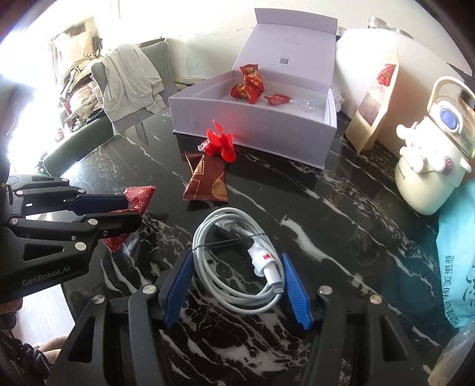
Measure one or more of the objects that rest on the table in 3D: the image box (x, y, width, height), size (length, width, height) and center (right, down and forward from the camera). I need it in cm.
1. brown snack packet: [183, 153, 45, 49], [5.3, 4.1, 2.0], [-3.2, -1.7, 18.2] cm

